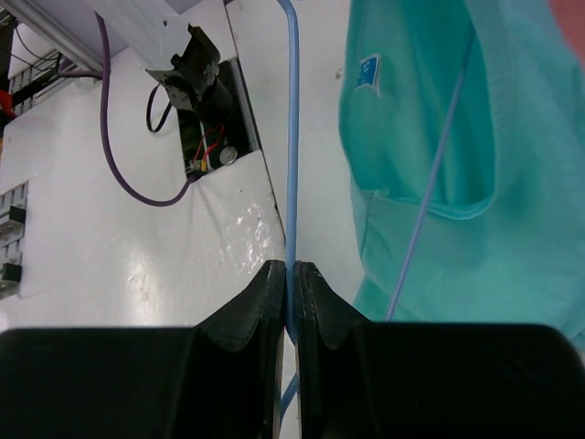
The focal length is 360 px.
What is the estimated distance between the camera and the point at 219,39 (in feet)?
2.106

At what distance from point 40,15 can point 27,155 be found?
28.8 centimetres

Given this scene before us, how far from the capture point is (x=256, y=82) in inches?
22.59

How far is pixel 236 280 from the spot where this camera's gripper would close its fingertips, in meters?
0.331

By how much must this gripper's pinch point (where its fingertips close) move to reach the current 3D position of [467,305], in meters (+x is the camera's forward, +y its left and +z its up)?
(0.157, -0.153, -0.054)

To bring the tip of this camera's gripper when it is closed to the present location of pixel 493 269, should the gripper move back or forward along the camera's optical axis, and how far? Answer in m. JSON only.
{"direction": "forward", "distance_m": 0.146}

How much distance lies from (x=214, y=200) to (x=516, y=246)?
38.2 cm

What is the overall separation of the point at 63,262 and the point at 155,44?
0.408m

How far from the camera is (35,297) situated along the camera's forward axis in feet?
1.977

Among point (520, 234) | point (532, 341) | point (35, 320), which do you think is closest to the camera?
point (532, 341)

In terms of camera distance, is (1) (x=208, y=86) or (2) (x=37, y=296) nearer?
(1) (x=208, y=86)

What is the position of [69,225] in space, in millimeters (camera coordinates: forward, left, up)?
(633, 390, -13)

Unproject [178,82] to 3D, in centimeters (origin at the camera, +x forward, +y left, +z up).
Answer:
(45.8, 14.1, 17.3)

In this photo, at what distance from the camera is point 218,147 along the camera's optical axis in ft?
1.813

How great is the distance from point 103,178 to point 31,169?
229 mm

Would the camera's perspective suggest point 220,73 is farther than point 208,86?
Yes

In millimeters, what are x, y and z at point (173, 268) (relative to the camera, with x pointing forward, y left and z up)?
(512, 165, -72)

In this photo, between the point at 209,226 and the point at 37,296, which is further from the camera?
the point at 37,296

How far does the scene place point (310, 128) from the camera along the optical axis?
0.505m

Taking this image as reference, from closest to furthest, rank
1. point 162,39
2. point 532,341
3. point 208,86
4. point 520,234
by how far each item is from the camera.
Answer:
1. point 532,341
2. point 520,234
3. point 162,39
4. point 208,86

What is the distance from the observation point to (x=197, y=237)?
0.514 meters

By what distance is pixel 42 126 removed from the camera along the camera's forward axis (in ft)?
2.549

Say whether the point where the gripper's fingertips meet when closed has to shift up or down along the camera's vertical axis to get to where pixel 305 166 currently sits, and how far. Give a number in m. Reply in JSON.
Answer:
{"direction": "up", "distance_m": 0.090}

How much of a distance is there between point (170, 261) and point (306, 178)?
22.9 centimetres

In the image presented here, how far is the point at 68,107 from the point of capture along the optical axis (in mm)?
764

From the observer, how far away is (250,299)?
97mm

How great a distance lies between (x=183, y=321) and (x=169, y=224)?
14.9cm
